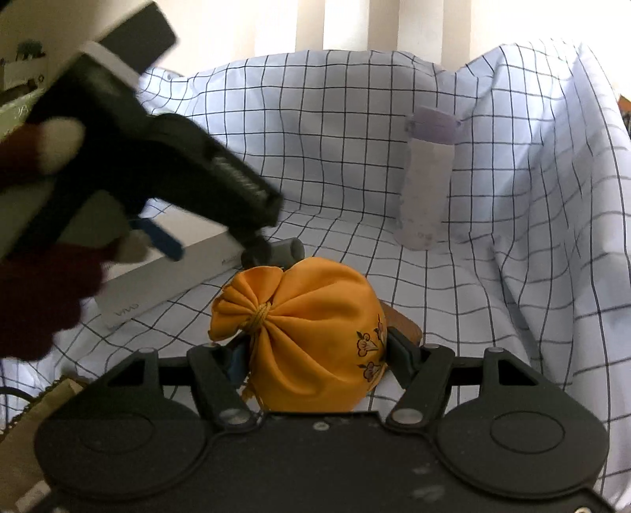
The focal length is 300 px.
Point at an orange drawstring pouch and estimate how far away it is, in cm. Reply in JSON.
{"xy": [312, 336], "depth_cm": 10.3}
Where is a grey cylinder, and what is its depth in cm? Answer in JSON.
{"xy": [284, 249], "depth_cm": 28.9}
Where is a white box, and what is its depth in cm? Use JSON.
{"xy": [166, 276], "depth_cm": 25.9}
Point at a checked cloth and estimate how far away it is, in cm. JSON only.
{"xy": [355, 158], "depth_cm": 42.0}
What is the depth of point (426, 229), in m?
0.366
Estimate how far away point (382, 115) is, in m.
0.391
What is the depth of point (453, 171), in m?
0.375
